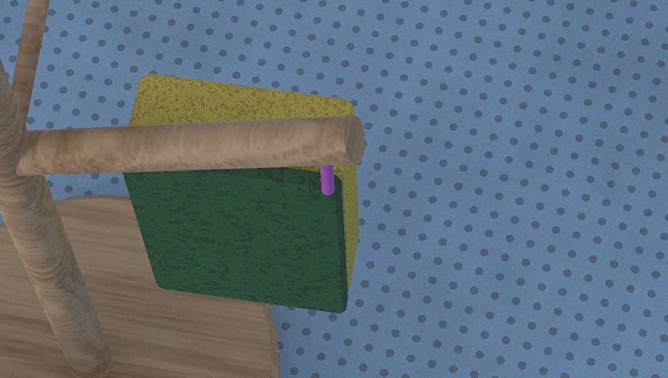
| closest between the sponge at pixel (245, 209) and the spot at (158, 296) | The sponge at pixel (245, 209). |
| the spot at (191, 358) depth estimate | 71.6 centimetres. |
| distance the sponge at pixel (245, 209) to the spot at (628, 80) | 27.4 centimetres. |
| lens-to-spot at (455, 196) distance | 75.7 centimetres. |
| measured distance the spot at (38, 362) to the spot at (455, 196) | 17.7 centimetres. |
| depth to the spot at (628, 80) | 77.7 centimetres. |
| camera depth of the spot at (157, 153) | 51.9 centimetres. |
